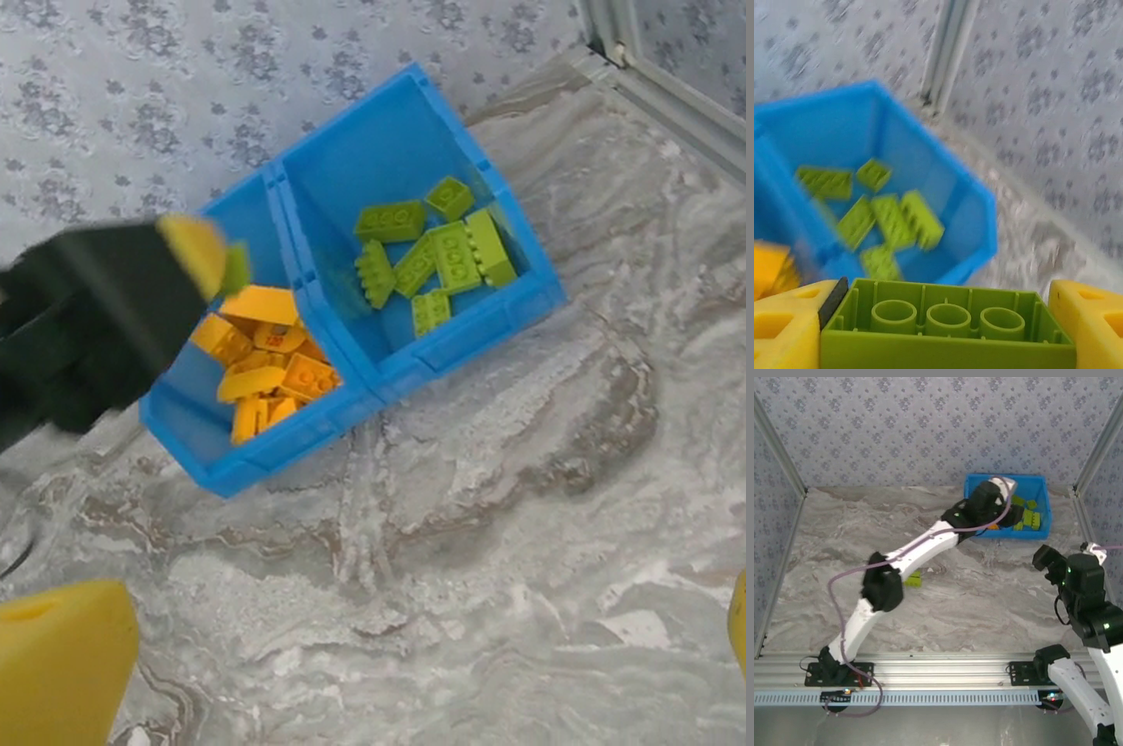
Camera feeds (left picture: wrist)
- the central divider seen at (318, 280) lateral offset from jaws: 3.0 inches left
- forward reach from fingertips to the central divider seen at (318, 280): 13.4 inches
